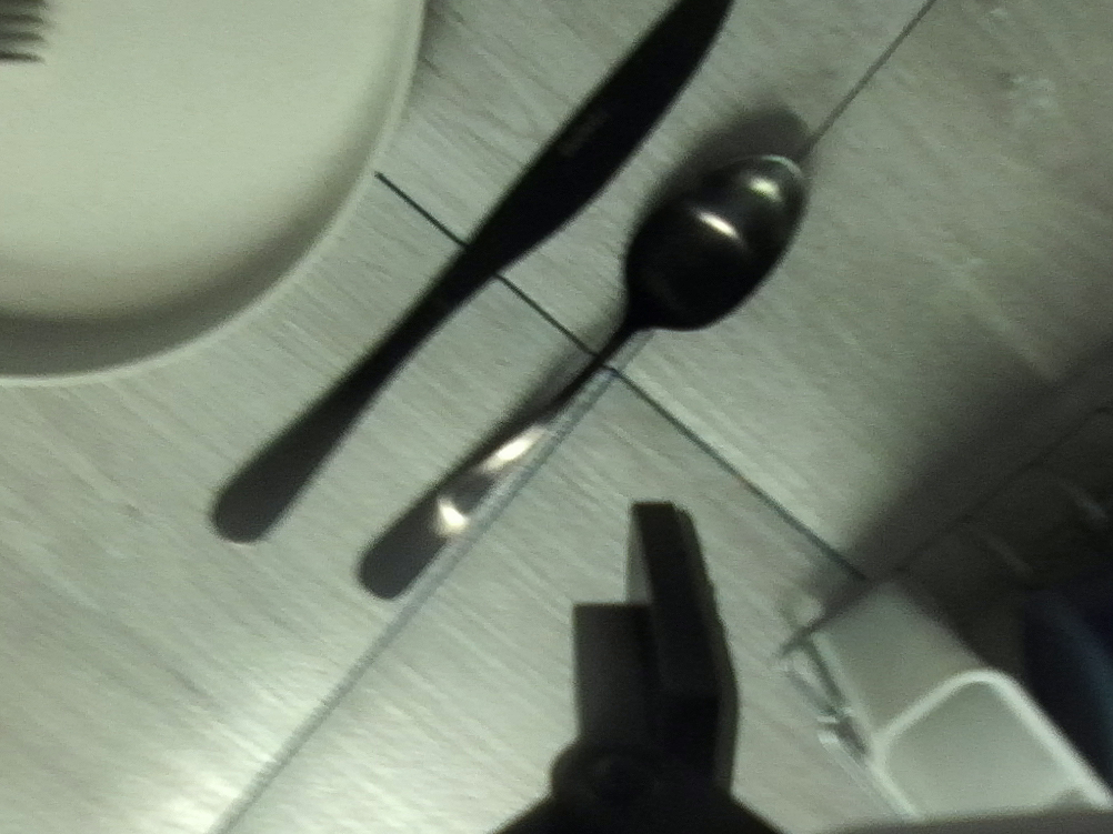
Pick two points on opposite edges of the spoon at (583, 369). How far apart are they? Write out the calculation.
Actual span ≈ 19.5 cm
Endpoints: (367, 587), (792, 161)
Apparent span = √((792 - 367)² + (587 - 161)²) = 602 px
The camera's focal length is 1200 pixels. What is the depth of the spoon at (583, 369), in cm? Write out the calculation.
Distance = focal length · actual span / apparent span = 1200 · 19.5 / 602 = 38.9 cm
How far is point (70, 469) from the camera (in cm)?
40.6
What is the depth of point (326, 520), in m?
0.409
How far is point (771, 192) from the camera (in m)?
0.355
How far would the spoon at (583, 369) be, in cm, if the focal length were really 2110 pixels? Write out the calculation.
Distance = focal length · actual span / apparent span = 2110 · 19.5 / 602 = 68.3 cm
